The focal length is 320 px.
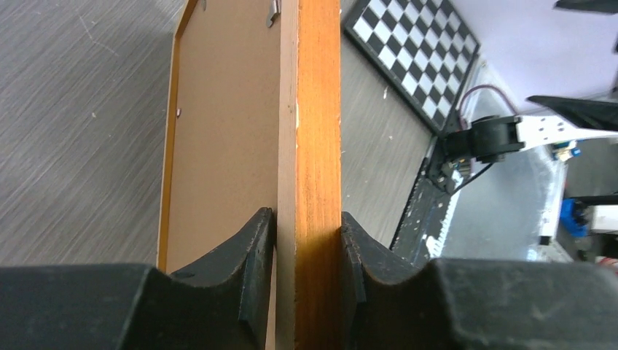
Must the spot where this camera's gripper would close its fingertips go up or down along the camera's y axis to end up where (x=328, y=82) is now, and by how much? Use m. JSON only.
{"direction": "up", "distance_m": 0.058}

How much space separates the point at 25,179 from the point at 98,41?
0.577 feet

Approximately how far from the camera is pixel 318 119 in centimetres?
12.8

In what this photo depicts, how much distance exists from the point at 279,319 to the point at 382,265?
53 millimetres

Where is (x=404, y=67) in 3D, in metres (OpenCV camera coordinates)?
(0.192, -0.219, 0.627)

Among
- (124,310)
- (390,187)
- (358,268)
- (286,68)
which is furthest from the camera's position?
(390,187)

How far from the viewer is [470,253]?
70.9 centimetres

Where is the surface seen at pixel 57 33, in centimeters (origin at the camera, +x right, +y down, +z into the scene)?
(-28.2, -16.1, 34.9)

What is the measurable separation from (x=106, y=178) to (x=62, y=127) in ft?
0.227

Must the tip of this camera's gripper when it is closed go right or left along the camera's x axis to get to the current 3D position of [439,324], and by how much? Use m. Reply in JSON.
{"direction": "right", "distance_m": 0.017}

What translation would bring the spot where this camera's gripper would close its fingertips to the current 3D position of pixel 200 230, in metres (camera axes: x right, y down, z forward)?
(-0.079, 0.022, 0.086)

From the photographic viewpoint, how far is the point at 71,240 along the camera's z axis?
0.338 meters

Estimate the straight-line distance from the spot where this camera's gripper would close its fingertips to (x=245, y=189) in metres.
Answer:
0.042

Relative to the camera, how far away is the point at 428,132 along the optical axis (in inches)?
26.70

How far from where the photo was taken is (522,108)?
86.7 cm

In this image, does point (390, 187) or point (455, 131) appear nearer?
point (390, 187)

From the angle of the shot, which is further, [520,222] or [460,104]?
[520,222]

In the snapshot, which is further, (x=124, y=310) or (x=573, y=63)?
(x=573, y=63)

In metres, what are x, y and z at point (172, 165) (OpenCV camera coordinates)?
(-0.151, -0.012, 0.348)

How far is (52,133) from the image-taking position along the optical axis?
1.109ft

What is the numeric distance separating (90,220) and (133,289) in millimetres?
389

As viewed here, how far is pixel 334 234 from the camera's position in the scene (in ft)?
0.410

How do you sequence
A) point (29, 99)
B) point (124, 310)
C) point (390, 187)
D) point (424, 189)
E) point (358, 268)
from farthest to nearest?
point (424, 189), point (390, 187), point (29, 99), point (358, 268), point (124, 310)

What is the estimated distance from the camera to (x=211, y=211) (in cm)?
21.9

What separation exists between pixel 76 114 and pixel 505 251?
91.2 centimetres

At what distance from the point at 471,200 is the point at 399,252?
26.6 cm

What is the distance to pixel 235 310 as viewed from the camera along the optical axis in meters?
0.063
